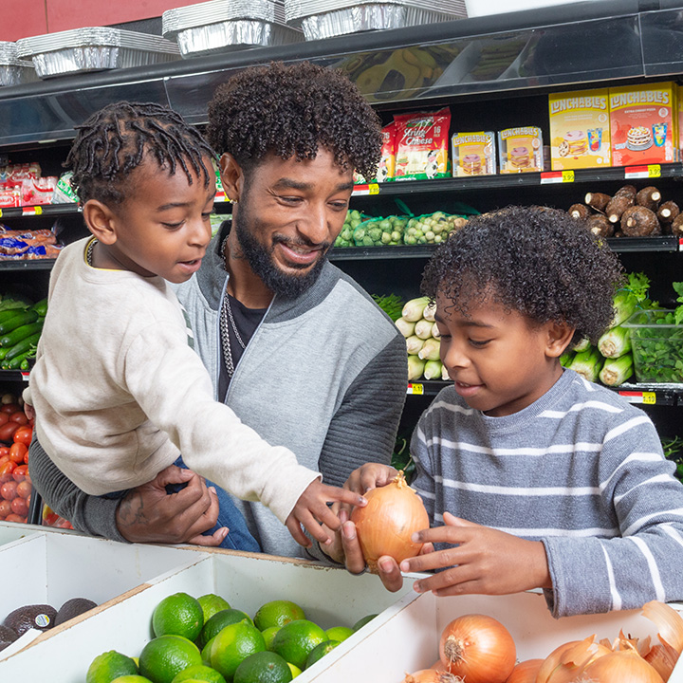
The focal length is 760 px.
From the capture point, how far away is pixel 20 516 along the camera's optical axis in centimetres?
368

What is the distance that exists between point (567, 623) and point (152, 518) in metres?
0.69

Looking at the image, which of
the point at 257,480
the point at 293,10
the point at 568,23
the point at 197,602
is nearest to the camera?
the point at 257,480

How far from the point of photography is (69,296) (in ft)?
4.00

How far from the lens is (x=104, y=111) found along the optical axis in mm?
1254

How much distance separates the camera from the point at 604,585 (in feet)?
3.19

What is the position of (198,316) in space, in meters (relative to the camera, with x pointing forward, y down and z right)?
(1.67, -0.06, -0.32)

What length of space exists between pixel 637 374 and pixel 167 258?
2128 millimetres

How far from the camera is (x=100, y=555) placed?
137cm

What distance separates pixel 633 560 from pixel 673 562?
6cm

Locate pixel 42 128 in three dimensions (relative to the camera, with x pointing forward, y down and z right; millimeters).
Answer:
(3469, -976, -1372)

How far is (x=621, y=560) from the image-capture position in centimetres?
100

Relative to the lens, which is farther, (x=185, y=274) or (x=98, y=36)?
(x=98, y=36)

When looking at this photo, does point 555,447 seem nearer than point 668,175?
Yes

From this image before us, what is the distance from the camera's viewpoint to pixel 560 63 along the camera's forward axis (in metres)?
2.49

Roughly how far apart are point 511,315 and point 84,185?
735 millimetres

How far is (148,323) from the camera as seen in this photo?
1.11m

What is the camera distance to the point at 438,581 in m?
0.98

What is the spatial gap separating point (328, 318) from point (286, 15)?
175 cm

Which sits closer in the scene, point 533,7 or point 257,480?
point 257,480

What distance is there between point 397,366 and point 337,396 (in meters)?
0.16

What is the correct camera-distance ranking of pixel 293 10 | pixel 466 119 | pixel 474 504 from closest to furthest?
pixel 474 504 → pixel 293 10 → pixel 466 119

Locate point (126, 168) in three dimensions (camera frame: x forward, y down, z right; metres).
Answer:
(1.15, -0.26, -0.33)
